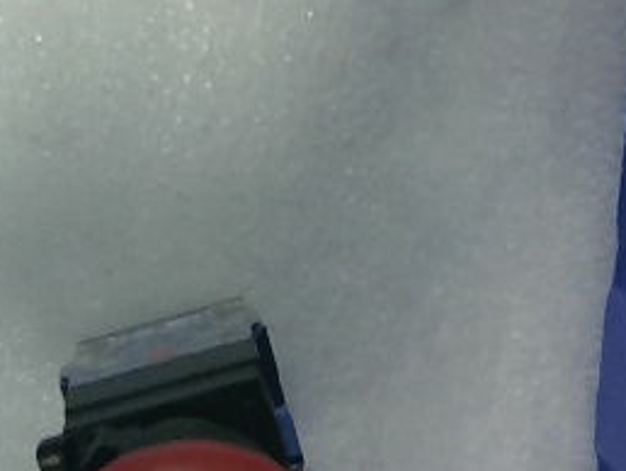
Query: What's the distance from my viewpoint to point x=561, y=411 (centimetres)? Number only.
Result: 22.7
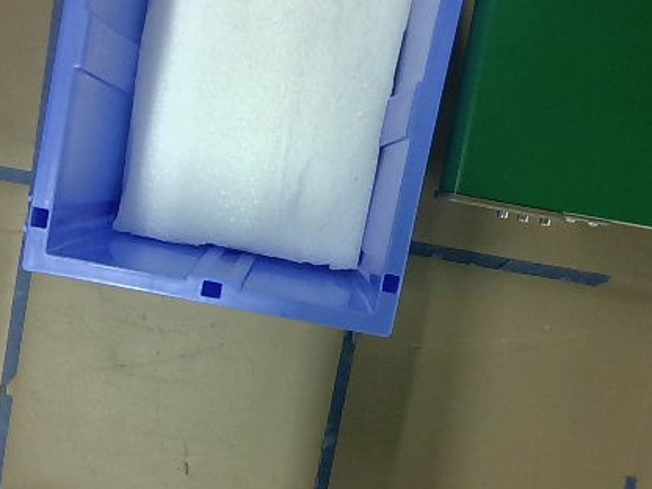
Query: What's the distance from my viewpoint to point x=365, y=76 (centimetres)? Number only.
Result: 49.0
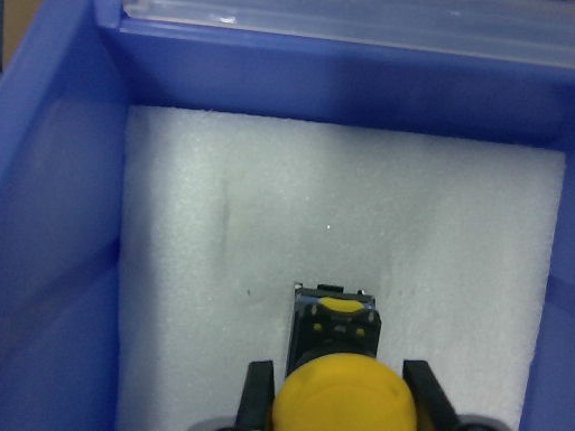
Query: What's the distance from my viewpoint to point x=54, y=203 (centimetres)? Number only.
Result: 13.9
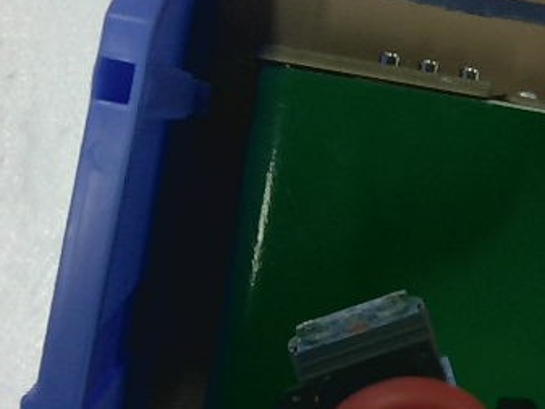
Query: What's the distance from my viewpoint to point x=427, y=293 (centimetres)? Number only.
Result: 25.5
